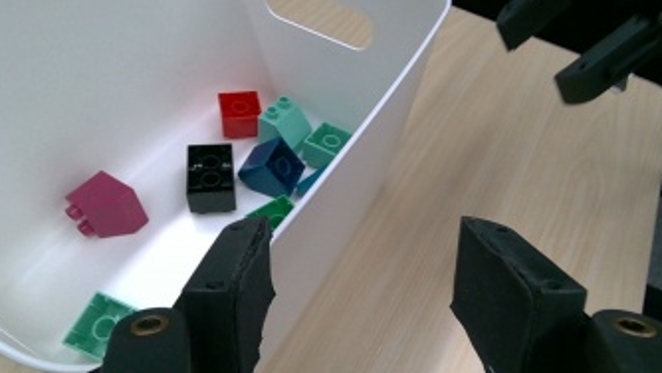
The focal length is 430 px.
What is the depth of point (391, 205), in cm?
33.2
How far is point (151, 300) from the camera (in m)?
0.263
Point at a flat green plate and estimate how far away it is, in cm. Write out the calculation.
Pixel: (100, 322)
Endpoints: (82, 351), (115, 300)
Apparent size = sqrt((115 - 82)^2 + (351 - 300)^2) = 61 px
Actual size ≈ 3.1 cm
Depth = focal length * actual size / apparent size = 430 * 3.1 / 61 = 21.9 cm
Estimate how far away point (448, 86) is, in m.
0.422
